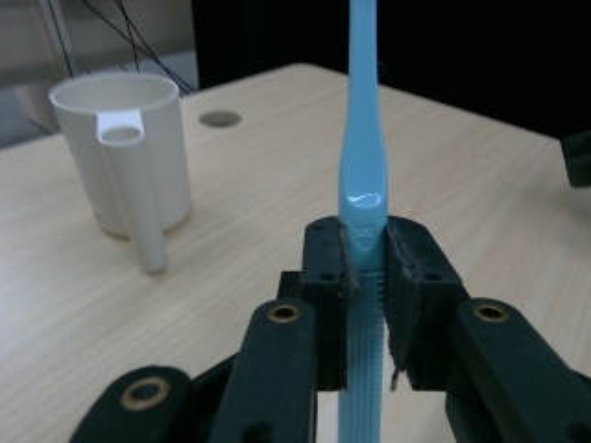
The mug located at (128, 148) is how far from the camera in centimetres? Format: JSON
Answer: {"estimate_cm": 21.2}
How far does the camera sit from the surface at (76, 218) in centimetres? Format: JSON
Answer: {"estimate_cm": 31.8}
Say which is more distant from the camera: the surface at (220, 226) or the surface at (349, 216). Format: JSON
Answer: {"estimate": "surface at (220, 226)"}
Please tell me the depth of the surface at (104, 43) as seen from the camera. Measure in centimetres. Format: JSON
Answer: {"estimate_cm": 146.2}
